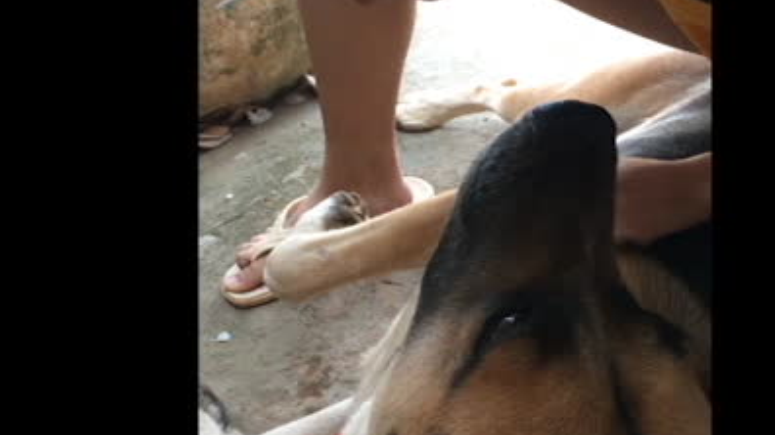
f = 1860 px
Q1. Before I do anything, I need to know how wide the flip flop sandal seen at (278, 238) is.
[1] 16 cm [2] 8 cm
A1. 2

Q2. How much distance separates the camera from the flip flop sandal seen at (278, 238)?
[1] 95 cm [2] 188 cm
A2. 2

